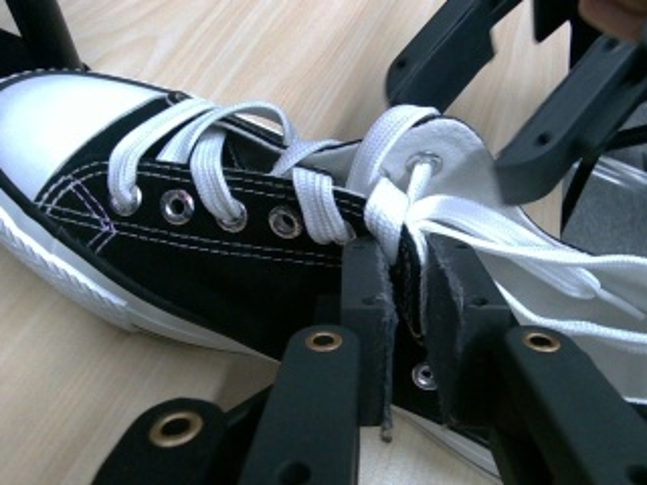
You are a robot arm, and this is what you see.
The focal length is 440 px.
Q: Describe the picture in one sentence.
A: Black robotic grippers are positioned around a black and white sneaker with white laces on a light wood-grain surface.
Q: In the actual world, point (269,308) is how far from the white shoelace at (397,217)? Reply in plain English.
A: Somewhere around 4.4 cm.
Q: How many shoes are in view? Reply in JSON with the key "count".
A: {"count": 1}
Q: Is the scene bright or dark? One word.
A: Bright
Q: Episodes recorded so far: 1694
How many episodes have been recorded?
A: 1694 episodes
